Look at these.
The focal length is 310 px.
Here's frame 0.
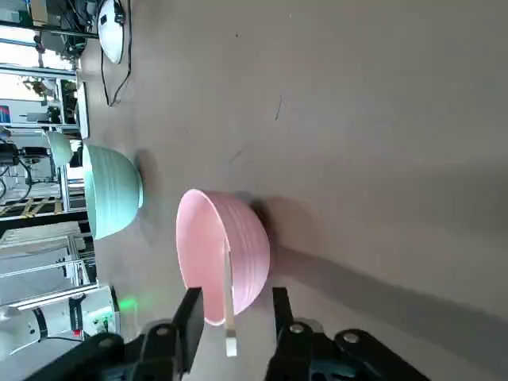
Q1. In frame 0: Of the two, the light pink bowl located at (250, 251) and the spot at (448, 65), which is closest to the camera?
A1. The spot at (448, 65).

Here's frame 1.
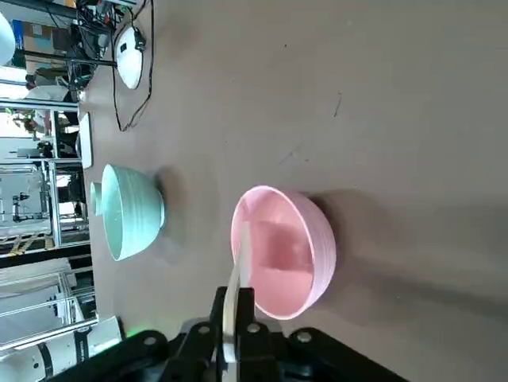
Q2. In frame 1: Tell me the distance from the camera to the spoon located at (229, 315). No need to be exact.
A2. 12 centimetres.

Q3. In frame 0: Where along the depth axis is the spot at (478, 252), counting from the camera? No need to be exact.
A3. 14 centimetres.

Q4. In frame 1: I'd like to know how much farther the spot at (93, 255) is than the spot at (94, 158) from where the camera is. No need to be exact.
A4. 24 centimetres.

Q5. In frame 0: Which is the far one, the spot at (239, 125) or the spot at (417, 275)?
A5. The spot at (239, 125).

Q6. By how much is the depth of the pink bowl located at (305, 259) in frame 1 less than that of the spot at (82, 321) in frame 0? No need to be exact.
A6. 78 centimetres.

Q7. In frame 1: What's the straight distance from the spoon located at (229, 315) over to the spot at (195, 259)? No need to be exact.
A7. 44 centimetres.

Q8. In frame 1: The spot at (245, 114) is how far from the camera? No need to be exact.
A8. 39 centimetres.

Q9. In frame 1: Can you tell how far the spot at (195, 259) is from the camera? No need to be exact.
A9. 54 centimetres.

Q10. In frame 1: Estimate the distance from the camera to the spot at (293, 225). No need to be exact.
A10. 31 centimetres.

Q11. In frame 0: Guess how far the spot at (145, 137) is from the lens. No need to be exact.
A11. 60 centimetres.

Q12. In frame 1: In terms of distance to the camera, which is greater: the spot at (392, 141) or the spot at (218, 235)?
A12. The spot at (218, 235).

